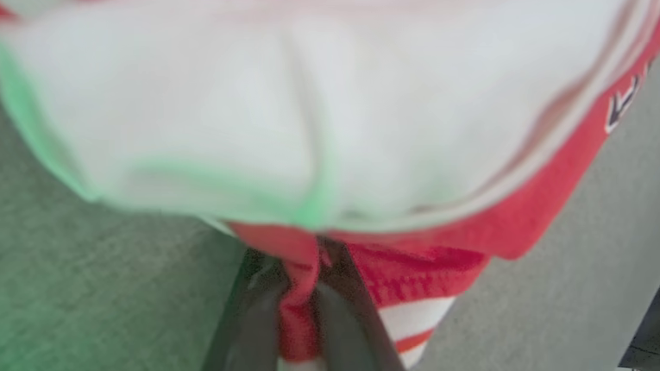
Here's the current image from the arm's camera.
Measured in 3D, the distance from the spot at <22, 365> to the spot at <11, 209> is 28 millimetres.
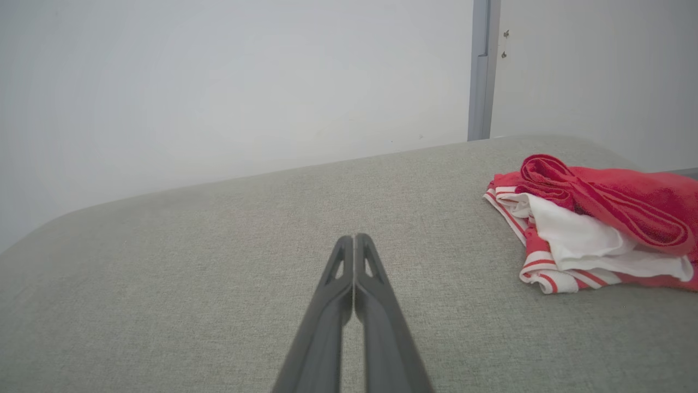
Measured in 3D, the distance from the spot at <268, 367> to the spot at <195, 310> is 102 millimetres.
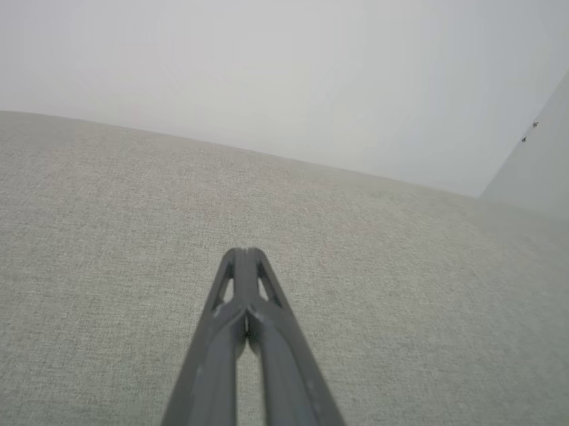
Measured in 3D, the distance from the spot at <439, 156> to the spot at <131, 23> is 685 millimetres.
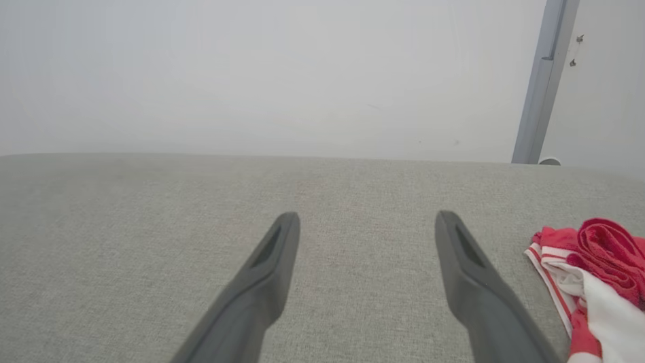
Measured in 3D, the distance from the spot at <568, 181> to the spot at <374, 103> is 337 millimetres.
